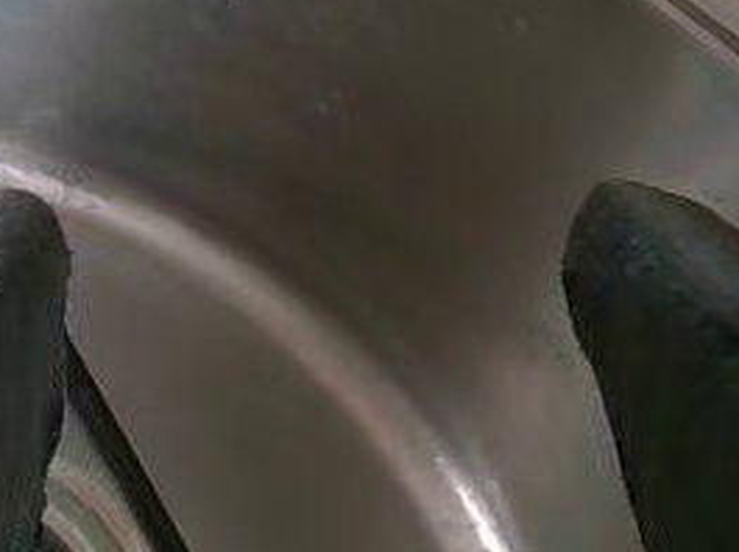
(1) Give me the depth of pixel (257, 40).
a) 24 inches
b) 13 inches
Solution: b
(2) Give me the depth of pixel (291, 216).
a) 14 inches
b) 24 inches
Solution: a
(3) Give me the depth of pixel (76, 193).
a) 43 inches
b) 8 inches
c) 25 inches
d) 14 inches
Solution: d
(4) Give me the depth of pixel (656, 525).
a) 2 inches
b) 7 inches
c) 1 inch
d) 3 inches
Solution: d
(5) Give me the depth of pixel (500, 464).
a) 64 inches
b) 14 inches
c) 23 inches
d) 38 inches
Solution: b
